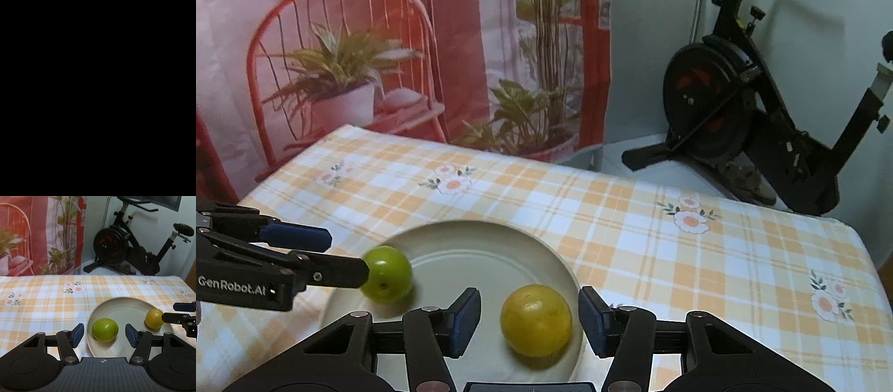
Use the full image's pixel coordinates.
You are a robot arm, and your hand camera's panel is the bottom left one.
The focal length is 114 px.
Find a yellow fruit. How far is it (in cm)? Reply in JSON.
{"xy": [154, 318], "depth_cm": 22.9}
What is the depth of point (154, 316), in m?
0.23
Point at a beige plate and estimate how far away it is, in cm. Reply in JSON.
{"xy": [136, 302], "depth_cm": 28.2}
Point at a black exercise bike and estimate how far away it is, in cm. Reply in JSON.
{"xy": [129, 246], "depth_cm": 113.2}
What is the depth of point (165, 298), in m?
0.35
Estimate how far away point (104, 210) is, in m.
1.18
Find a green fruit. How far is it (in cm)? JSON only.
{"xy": [105, 330], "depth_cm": 19.0}
